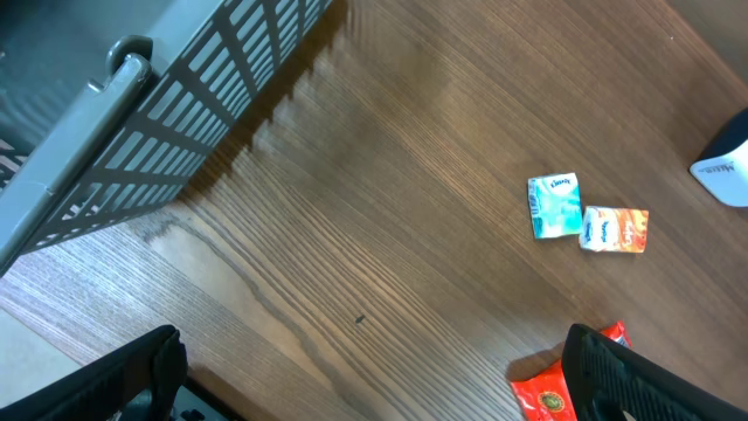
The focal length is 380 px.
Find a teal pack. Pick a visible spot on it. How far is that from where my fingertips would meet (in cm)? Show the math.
Where the fingertips would meet: at (371, 346), depth ≈ 9.5 cm
Teal pack: at (552, 188), depth ≈ 43.8 cm
Forward = object depth - fingertip depth = 43.8 - 9.5 = 34.3 cm
Right of the fingertips ≈ 20.6 cm
Down from the fingertips ≈ -6.0 cm
Total distance = √(forward² + right² + down²) = √(34.3² + 20.6² + (-6.0)²) = 40.5 cm
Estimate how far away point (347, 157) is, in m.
0.437
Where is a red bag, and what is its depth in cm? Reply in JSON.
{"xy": [541, 392], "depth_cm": 45.7}
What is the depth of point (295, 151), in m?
0.429
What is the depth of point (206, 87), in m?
0.248
